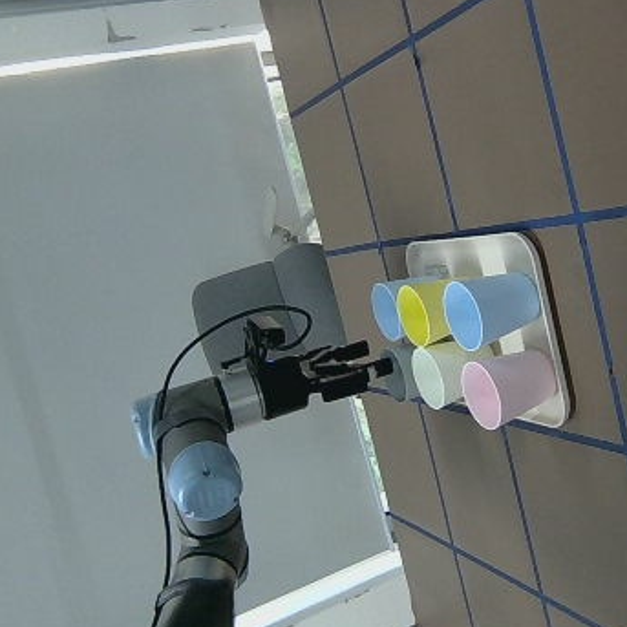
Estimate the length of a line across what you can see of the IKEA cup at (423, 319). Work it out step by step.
Actual size: about 7.6 cm
Edge pixels: (423, 282), (423, 346)
Size in pixels = 346 - 282 = 64 px
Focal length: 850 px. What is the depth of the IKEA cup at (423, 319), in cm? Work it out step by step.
Depth = focal length * actual size / size in pixels = 850 * 7.6 / 64 = 100.9 cm
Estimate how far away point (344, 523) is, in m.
2.596
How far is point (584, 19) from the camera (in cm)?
74.0
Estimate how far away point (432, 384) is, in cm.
100.2
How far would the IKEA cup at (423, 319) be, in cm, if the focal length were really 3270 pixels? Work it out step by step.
Depth = focal length * actual size / size in pixels = 3270 * 7.6 / 64 = 388.3 cm
